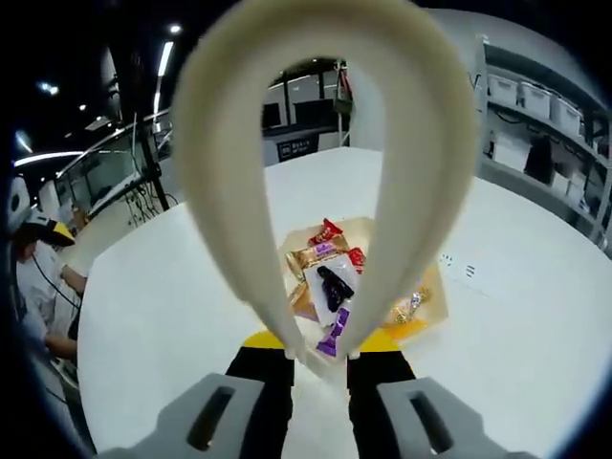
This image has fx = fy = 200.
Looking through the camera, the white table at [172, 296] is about 9 inches away.
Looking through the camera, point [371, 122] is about 81 inches away.
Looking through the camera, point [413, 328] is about 6 inches away.
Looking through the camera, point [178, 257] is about 12 inches away.
